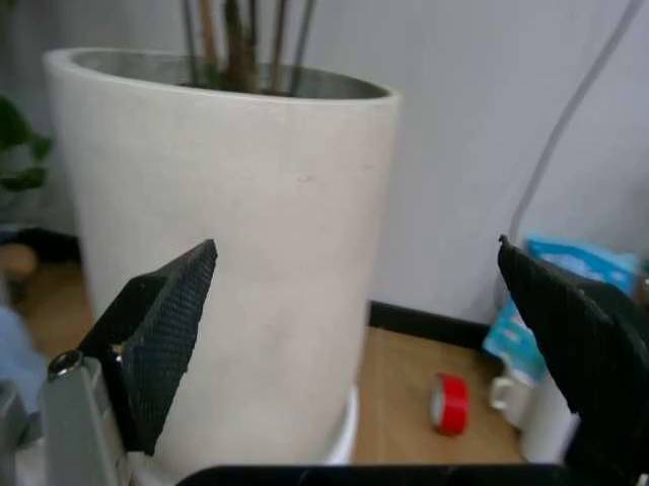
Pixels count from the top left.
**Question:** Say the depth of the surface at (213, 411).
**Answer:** approx. 35.5 cm

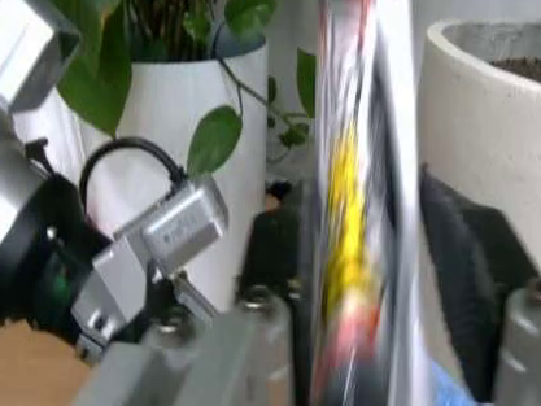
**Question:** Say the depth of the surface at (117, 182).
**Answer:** approx. 78.2 cm

